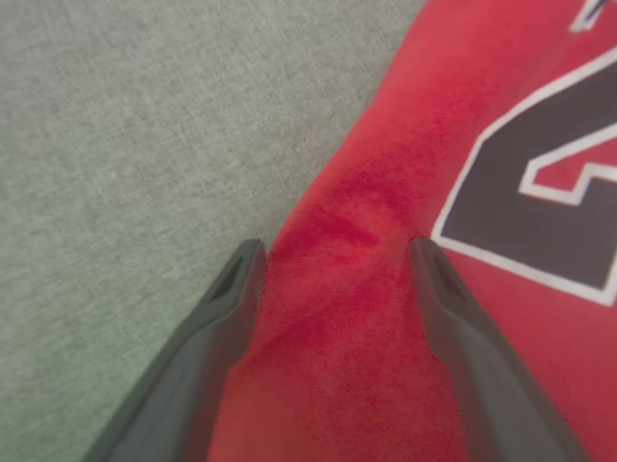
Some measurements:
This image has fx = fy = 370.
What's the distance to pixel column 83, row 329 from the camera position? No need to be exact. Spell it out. One hundred nine millimetres.
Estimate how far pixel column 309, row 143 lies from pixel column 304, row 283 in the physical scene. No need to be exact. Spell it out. Forty-six millimetres.
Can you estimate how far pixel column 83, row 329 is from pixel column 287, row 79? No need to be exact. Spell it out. Ninety-eight millimetres.
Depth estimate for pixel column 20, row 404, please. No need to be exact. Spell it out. One hundred five millimetres.
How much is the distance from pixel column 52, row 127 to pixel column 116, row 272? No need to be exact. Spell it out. Fifty-two millimetres.
